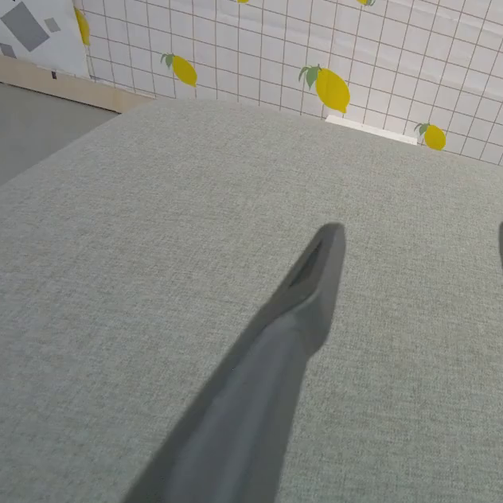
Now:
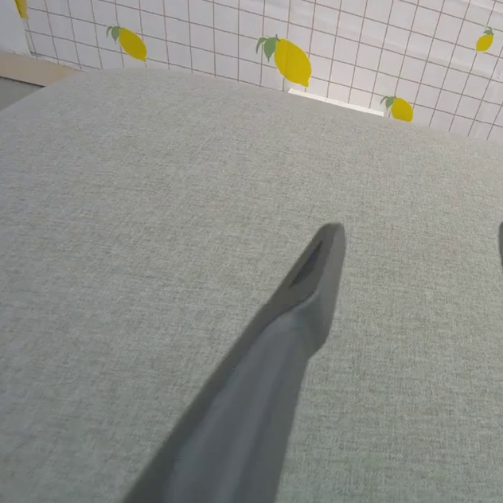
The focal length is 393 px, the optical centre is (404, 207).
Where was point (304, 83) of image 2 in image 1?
[342, 109]
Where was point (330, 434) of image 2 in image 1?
[399, 457]
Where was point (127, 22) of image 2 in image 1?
[181, 50]
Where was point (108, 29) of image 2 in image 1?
[163, 56]
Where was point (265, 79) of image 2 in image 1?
[305, 105]
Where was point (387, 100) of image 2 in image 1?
[421, 127]
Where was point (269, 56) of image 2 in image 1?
[310, 83]
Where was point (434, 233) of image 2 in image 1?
[483, 267]
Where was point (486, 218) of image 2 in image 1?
out of view
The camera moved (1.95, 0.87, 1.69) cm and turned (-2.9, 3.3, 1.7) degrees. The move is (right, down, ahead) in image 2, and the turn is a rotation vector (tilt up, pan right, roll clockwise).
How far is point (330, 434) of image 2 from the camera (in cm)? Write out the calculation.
Same point in image 1: (399, 457)
Lens distortion: small
Without the rotation = (399, 457) rotated by (2.9, -3.3, -1.7) degrees = (384, 431)
Parallax in x = 384 - 330 = 54 px
Pixels from centre = 384 - 404 = -20 px
Depth = (focal length · move right - pixels from centre · move ahead) / parallax = (393 · 1.95 - (-20) · 1.69) / 54 = (766.35 - (-33.8)) / 54 = 800.15 / 54 = 14.8 cm
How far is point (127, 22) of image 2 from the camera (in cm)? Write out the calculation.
Same point in image 1: (181, 50)
Lens distortion: too large to triangulate
Depth ≈ 79.7 cm
